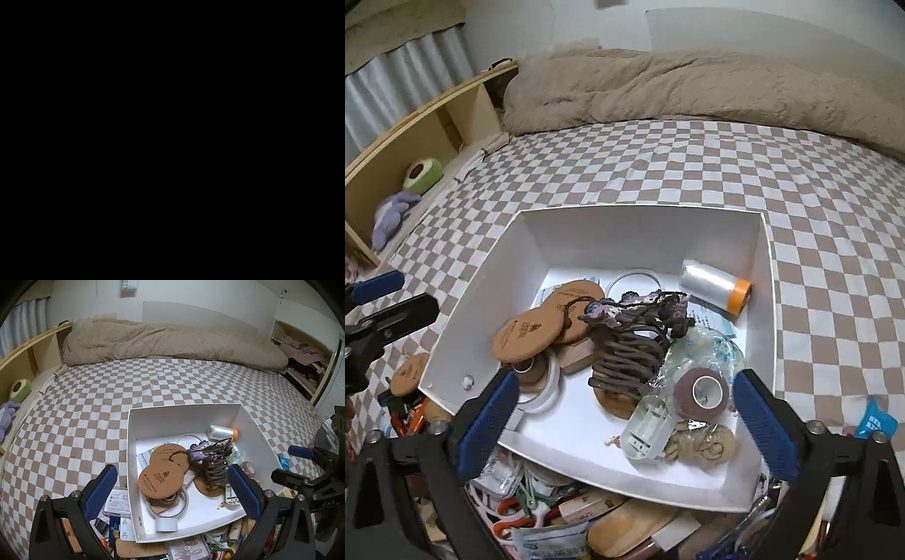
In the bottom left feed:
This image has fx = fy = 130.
(1) Depth of the checkered bedspread at (86, 413) from the viewer in inches? Just the number.
Solution: 16.7
(2) I need to know: is the spot at (107, 406) nearer the camera than the spot at (255, 453) is?
Solution: Nope
(3) Verify: the white box at (183, 418) has smaller depth from the camera than the spot at (251, 499).
Solution: Nope
(4) How much farther than the spot at (119, 513) is the spot at (222, 321) from the camera in inches? Just the number.
Solution: 25.3
(5) Quick one: depth of the spot at (67, 487) in inches? Just the number.
Solution: 9.6
